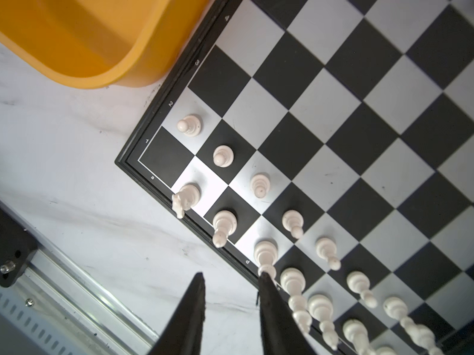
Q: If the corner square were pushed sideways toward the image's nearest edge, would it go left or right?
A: left
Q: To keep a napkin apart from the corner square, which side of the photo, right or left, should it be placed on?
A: right
